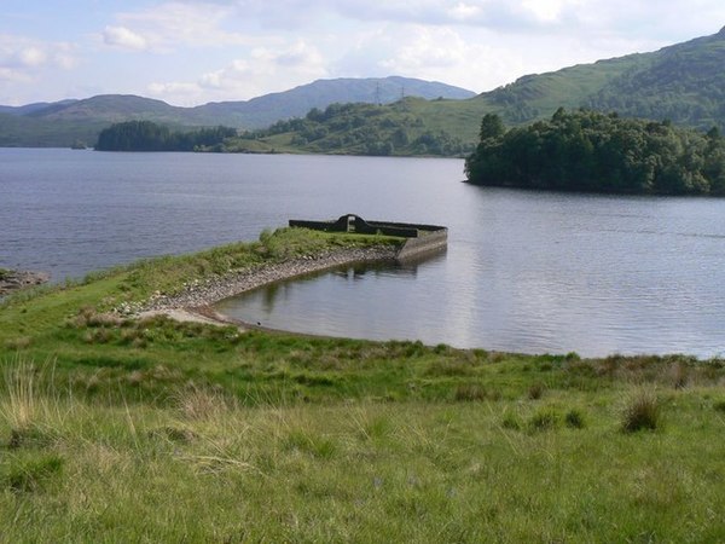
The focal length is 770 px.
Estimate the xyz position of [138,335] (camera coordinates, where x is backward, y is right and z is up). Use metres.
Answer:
(-32.03, -9.31, -2.64)

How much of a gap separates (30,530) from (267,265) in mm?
55273

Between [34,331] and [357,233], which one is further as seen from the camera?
[357,233]

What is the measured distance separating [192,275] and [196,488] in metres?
46.2

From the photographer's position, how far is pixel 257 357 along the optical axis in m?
29.0

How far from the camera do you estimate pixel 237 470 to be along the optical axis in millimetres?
8266

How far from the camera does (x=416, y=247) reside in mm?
74250

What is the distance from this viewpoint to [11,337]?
102ft

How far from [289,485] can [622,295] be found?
50279 millimetres

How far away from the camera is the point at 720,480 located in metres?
8.59

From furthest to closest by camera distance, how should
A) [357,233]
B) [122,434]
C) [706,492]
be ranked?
[357,233], [122,434], [706,492]

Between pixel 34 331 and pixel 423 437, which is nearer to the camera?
pixel 423 437

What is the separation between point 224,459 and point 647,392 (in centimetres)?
771

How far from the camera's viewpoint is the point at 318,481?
791cm

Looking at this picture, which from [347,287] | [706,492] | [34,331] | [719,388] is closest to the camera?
[706,492]

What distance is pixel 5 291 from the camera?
51125mm

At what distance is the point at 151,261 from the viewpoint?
176ft

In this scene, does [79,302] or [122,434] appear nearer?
[122,434]

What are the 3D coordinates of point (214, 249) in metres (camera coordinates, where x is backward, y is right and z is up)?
(-59.69, -11.46, 1.73)

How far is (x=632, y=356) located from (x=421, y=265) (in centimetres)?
3535

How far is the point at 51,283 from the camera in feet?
179

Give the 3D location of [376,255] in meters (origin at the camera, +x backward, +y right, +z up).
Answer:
(-70.62, 1.27, 1.49)

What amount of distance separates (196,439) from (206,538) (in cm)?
428
